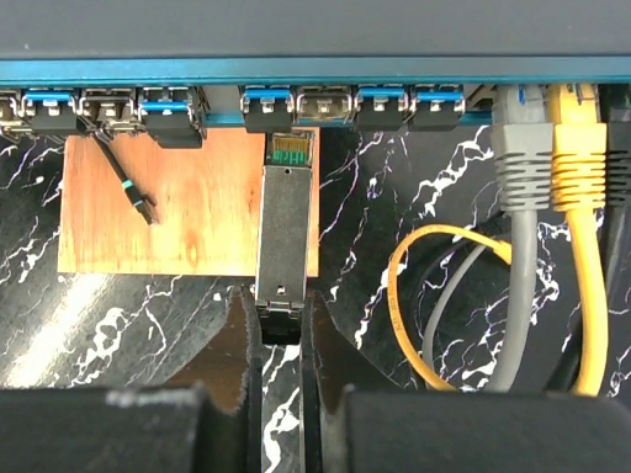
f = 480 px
the spot at [27, 147] z distance from camera (millimeters) = 414
distance camera to the spot at [229, 89] (millimeters) = 124
the copper-brown board near [174, 202] distance from viewpoint (millimeters) = 409
camera proximity the spot at [59, 211] vs the plug near [289, 228] = plug near [289, 228]
true distance the spot at [27, 147] to the plug near [289, 228] (millimeters) = 387
the spot at [181, 120] or the spot at [616, 336] farther away = spot at [616, 336]
the spot at [558, 138] distance from viewpoint (millimeters) = 128
